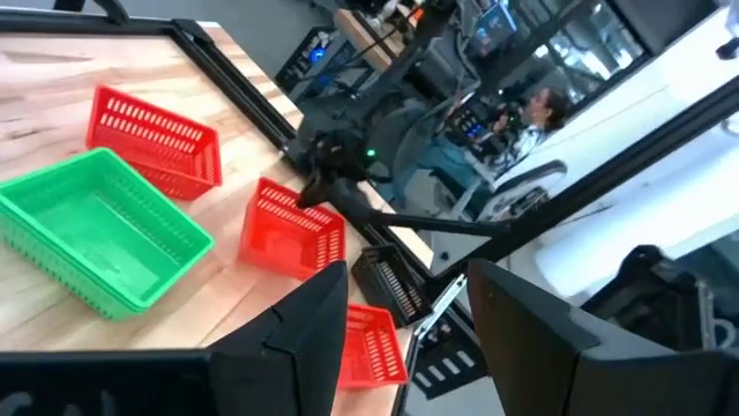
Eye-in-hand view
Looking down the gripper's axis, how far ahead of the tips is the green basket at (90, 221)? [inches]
about 10.9 inches
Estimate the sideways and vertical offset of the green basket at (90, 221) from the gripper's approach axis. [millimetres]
317 millimetres to the left, 91 millimetres down
